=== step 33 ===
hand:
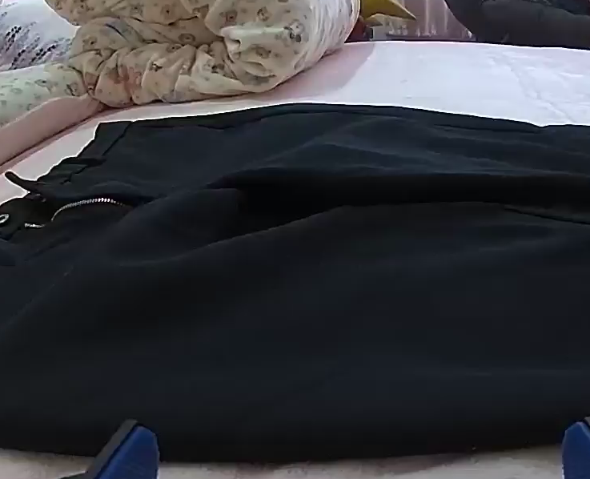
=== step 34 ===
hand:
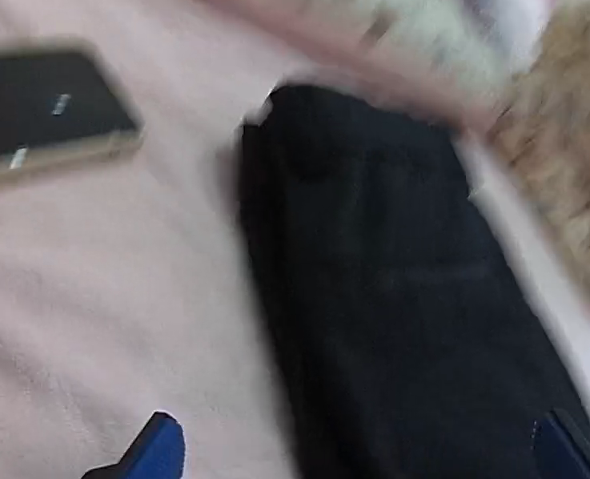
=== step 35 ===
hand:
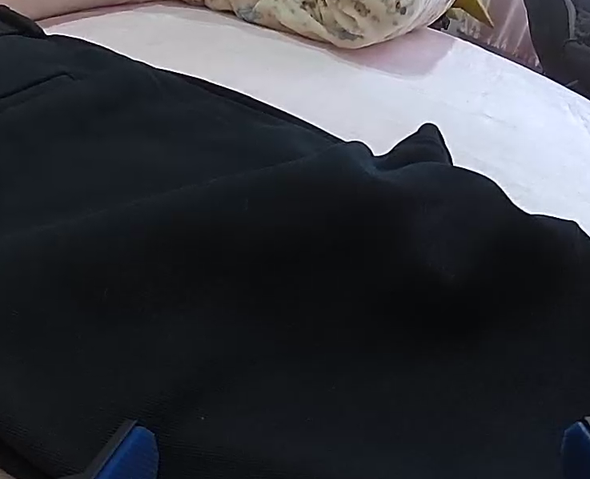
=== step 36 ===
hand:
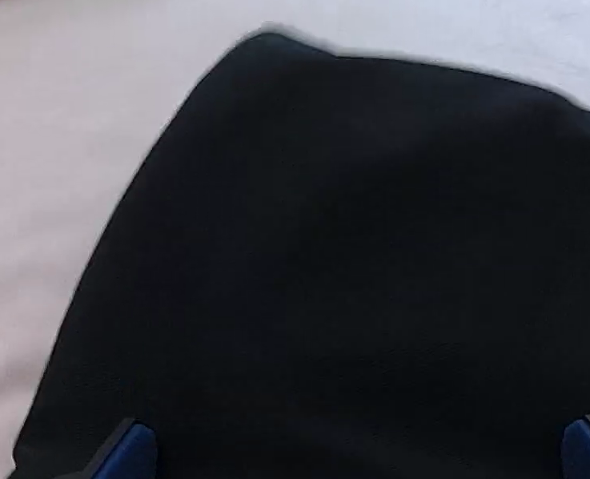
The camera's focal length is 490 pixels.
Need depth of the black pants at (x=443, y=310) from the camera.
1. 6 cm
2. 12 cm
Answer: 2.
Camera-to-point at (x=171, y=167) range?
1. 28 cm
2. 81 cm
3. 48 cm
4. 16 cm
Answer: 4.
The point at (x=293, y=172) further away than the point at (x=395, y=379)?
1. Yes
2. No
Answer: 1.
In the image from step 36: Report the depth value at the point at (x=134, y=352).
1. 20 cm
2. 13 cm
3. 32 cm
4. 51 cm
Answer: 2.
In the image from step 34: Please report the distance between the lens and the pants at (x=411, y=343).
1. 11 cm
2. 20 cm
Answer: 2.
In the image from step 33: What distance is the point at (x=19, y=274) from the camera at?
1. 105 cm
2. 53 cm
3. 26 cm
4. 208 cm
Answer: 3.
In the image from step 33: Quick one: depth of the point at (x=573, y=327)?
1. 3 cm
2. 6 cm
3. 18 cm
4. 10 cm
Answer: 3.
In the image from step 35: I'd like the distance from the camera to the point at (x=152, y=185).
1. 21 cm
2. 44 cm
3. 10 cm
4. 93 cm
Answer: 1.
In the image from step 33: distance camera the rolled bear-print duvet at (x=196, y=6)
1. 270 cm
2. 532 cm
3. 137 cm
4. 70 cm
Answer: 4.
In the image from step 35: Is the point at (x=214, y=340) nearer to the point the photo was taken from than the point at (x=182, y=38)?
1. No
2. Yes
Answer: 2.
